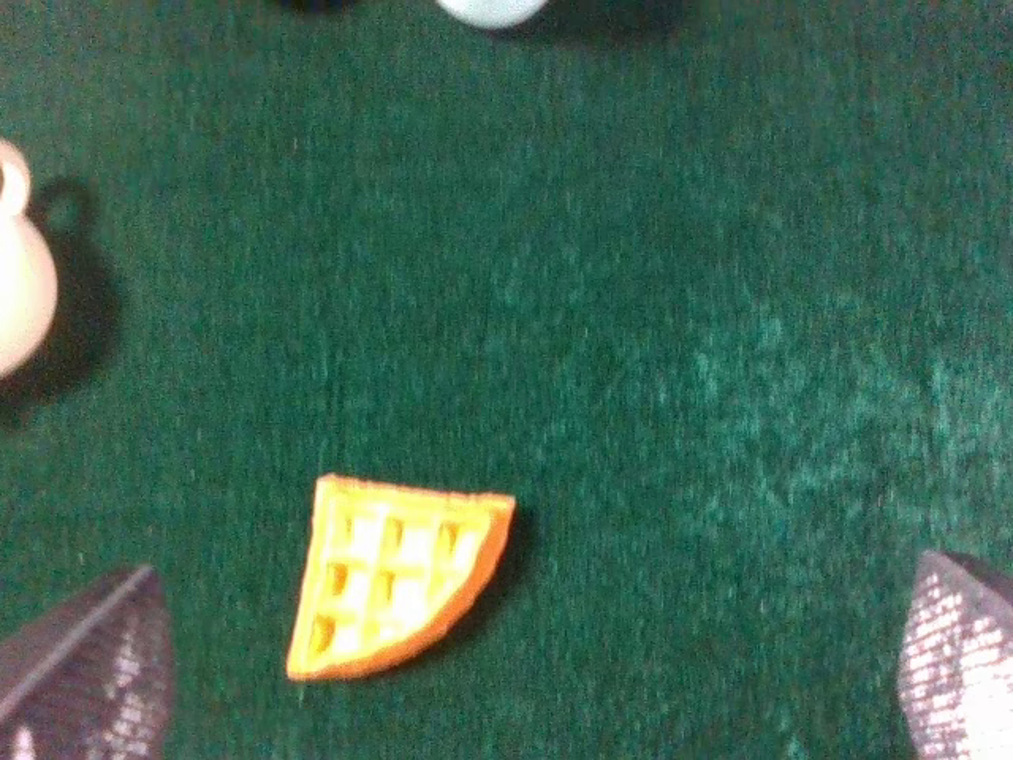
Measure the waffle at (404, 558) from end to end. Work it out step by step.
Physical span ≈ 7.4 cm
Endpoints: (386, 666), (416, 490)
Apparent span = √((416 − 386)² + (666 − 490)²) = 179 px
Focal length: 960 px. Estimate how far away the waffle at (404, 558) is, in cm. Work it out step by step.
Distance = focal length × physical span / apparent span = 960 × 7.4 / 179 = 39.7 cm
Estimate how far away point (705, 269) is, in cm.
46.0
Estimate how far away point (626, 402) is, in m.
0.448
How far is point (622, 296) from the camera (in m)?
0.458
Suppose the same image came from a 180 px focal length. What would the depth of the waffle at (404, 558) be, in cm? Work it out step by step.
Distance = focal length × physical span / apparent span = 180 × 7.4 / 179 = 7.4 cm
